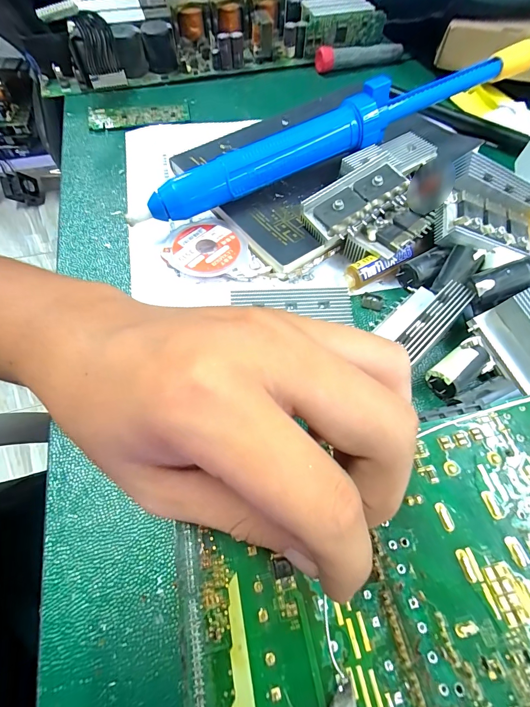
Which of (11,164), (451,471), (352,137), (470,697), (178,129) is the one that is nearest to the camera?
(470,697)

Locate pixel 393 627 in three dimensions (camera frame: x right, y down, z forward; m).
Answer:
(0.042, 0.089, 0.108)

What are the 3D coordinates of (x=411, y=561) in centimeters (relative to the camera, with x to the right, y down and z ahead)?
(5.2, 7.4, 11.8)

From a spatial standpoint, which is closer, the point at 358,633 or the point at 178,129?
the point at 358,633

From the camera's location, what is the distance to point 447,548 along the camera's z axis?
120 mm

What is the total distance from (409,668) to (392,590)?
0.78 inches

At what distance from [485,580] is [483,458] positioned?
4.4cm

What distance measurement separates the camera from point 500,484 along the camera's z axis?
13.2cm

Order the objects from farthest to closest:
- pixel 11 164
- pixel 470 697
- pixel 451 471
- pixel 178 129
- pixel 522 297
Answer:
1. pixel 11 164
2. pixel 178 129
3. pixel 522 297
4. pixel 451 471
5. pixel 470 697

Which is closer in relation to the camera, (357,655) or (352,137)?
(357,655)

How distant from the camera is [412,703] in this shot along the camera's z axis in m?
0.10

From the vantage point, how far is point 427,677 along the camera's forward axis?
0.10 m

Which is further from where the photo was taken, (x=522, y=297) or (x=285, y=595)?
(x=522, y=297)

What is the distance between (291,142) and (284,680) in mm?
268

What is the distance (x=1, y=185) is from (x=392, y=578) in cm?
181.7

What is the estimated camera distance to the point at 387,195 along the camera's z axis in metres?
0.21

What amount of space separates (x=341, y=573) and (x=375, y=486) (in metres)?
0.02

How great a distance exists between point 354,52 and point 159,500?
18.08 inches

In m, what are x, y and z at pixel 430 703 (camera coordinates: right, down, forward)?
(0.049, 0.104, 0.099)

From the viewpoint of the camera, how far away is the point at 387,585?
114mm

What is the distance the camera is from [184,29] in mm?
361

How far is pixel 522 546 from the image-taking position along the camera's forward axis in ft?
0.39

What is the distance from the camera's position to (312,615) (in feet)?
0.36
